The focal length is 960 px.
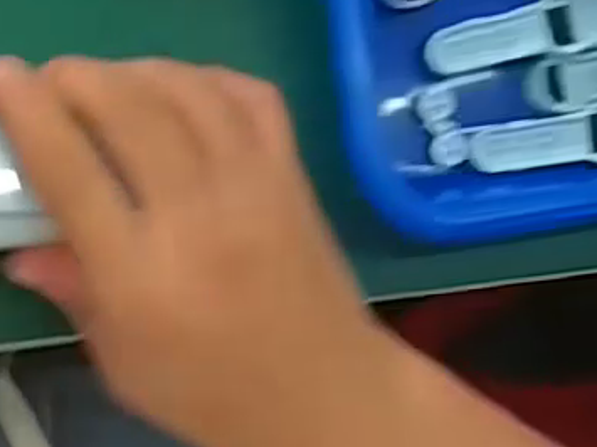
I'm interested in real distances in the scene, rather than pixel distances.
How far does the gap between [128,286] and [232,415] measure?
0.148 feet

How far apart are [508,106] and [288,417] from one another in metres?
0.13

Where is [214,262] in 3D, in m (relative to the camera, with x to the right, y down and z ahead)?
(-0.022, 0.010, 0.246)

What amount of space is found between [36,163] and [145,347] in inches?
2.17

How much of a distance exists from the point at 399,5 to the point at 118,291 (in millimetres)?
134

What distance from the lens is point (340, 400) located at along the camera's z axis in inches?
10.33

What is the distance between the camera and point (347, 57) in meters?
0.29

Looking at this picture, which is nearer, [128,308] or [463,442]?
[128,308]

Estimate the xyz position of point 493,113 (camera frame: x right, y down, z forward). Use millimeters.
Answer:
(58, -35, 327)

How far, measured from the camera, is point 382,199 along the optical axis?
0.955 ft

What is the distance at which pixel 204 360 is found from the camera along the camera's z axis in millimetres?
250

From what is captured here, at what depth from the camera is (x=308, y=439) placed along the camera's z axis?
260mm

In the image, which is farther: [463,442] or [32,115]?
[463,442]

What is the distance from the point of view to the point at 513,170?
32.6 cm

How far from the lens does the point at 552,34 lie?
32.6 cm

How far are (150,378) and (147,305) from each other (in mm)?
22

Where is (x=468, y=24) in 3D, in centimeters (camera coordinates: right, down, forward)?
(5.0, -6.2, 32.0)

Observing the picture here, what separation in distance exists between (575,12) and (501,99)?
0.04 metres

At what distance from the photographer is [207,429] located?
10.17 inches

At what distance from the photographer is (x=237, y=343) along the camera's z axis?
0.819ft
